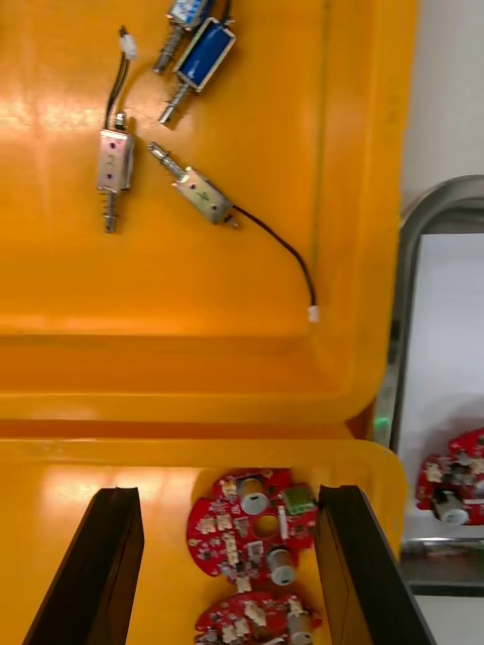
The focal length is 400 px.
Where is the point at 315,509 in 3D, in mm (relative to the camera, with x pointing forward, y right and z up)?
(256, 54, -128)

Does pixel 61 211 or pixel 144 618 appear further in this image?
pixel 144 618

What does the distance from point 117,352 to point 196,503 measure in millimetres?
117

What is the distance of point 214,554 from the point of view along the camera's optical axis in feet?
0.879

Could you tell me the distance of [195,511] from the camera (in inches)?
10.20

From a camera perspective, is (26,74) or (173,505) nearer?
(26,74)

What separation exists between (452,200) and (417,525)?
0.721 feet

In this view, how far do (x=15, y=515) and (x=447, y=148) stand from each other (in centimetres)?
35.9

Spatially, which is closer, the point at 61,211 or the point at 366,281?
the point at 366,281

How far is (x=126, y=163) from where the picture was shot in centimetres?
20.4

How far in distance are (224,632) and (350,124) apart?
334 millimetres

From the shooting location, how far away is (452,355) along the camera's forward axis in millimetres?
238

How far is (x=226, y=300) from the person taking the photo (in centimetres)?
23.4

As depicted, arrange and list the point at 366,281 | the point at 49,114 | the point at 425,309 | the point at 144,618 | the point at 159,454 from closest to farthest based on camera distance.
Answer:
1. the point at 366,281
2. the point at 159,454
3. the point at 49,114
4. the point at 425,309
5. the point at 144,618

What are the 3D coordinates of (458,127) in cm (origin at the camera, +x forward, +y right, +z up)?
(20.7, 11.9, 9.8)

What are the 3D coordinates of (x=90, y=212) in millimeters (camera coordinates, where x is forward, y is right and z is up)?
(221, -80, 56)

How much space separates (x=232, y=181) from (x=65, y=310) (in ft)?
0.407

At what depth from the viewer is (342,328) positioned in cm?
17.7

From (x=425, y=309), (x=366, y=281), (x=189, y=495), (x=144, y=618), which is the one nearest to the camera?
(x=366, y=281)

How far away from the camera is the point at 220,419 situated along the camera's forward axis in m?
0.180

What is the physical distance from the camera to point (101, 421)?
18.6 cm

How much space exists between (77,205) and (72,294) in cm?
5.2

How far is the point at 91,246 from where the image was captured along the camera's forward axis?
0.743ft
